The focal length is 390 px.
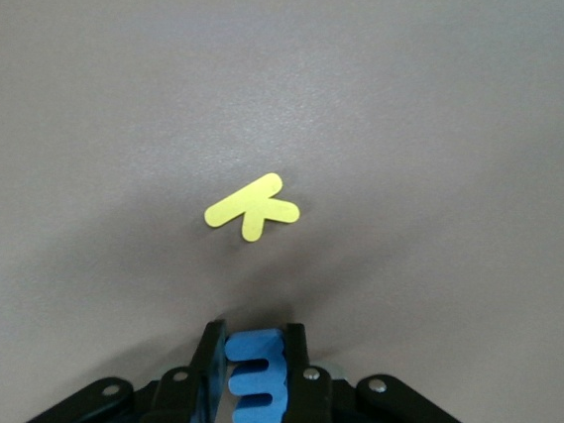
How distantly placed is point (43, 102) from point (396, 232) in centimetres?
15.2

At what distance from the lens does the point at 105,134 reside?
0.493ft

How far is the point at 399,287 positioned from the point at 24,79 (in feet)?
0.567

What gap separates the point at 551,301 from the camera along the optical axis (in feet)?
0.552

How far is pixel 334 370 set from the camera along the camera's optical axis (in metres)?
0.162

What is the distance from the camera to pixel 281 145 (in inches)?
6.14

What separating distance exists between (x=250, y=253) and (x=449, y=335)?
3.65 inches

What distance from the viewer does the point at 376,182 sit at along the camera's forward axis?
0.525 ft

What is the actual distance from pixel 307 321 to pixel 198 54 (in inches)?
4.62

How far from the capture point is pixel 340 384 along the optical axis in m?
0.122

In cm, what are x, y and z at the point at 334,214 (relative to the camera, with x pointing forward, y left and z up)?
(15.9, -2.2, -0.1)

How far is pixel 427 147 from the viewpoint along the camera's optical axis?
161mm

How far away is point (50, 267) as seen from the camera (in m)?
0.151

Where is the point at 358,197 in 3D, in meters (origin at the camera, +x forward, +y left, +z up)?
(0.160, -0.032, 0.006)

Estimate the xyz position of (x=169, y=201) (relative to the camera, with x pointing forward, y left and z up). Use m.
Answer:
(0.153, 0.045, 0.004)

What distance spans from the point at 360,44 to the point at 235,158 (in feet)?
0.229

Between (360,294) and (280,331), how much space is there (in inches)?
1.45

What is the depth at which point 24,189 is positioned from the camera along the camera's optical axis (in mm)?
149
